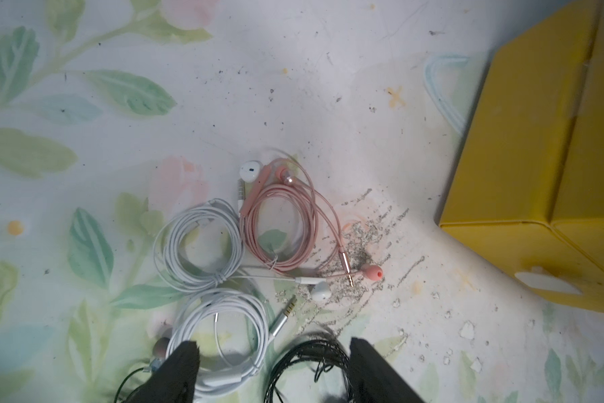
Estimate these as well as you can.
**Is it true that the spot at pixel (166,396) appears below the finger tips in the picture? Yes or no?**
yes

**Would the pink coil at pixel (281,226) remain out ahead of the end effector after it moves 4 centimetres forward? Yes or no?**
yes

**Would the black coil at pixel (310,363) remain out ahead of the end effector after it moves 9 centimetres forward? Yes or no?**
no

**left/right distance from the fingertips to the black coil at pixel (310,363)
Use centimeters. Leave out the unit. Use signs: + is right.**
3.0

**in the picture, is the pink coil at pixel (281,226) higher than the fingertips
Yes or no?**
yes

